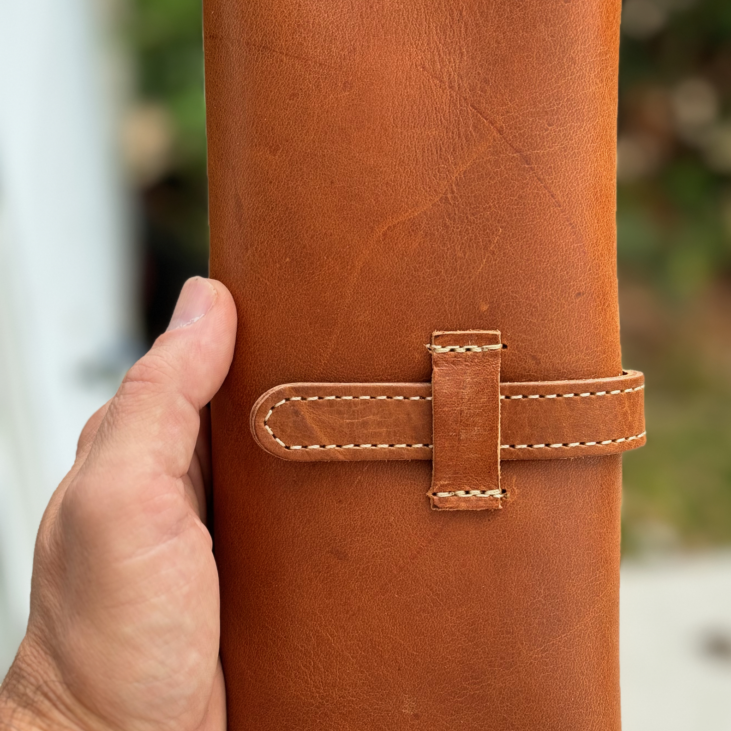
Distance of the leather strap loop at pixel (410,420) from the lens in cm?
Answer: 45.1 cm
What's the depth to the brown leather case in cm?
Answer: 45.1 cm
How far from the camera would you say the spot at (431,698) is in cm?
Answer: 46.2 cm
Estimate the true distance between the brown leather case at pixel (421,399) and the leather strap loop at pixel (410,420). Answer in cm.
Answer: 0.7 cm
Checking: how far is the spot at (598,62) from my camera right now in cm?
Answer: 44.9 cm
Using depth, how far is the spot at (598,62) from the spot at (382,650) in cm?
Answer: 18.4 cm
Range to the spot at (540,124) in cm?
Answer: 44.6 cm
